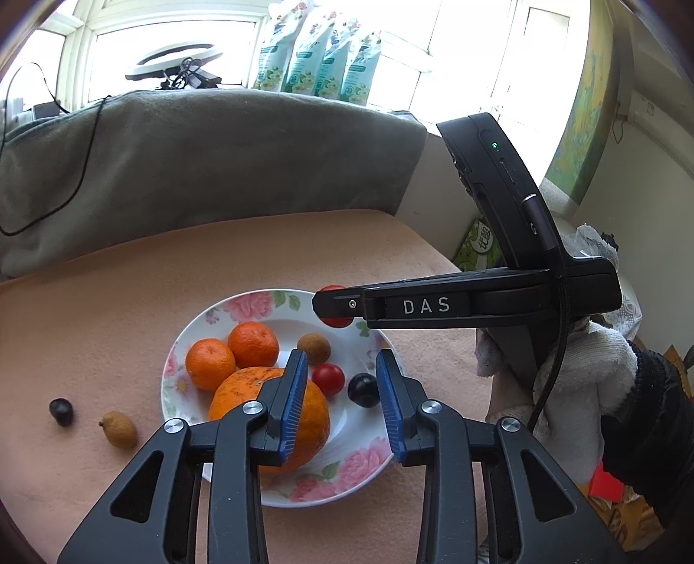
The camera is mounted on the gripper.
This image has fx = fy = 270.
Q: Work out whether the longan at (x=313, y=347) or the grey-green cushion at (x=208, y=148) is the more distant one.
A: the grey-green cushion
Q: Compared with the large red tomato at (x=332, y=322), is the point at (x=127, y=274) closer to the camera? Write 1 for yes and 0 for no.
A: 0
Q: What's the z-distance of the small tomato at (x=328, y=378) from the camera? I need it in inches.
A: approx. 7.3 inches
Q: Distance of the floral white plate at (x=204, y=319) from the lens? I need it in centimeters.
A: approx. 19.7 centimeters
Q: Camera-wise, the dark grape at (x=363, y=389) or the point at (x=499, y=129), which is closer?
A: the point at (x=499, y=129)
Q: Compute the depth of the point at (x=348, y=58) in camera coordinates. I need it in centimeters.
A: approx. 40.7 centimeters
